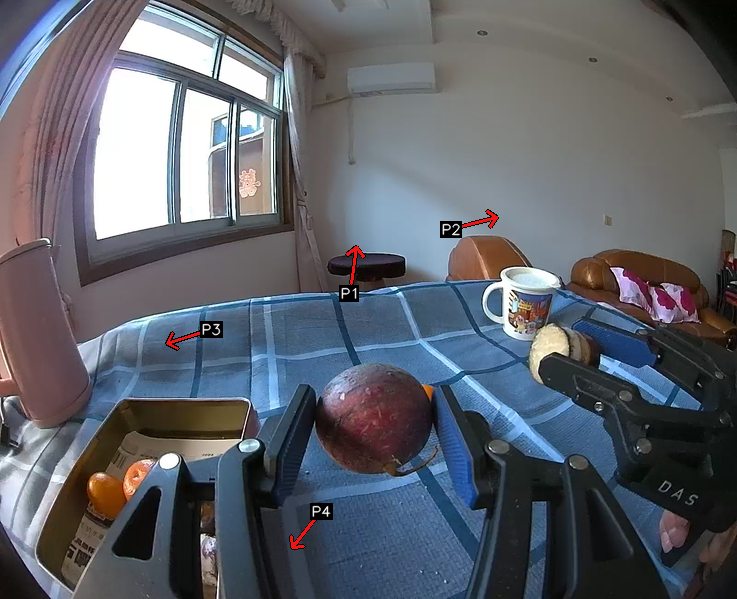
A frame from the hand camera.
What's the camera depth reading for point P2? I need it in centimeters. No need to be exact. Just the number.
224
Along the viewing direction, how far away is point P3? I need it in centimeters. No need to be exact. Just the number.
33
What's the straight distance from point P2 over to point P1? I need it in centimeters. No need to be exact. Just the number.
133
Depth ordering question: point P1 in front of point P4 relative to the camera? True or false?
False.
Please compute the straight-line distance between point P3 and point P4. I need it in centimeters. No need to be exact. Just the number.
33
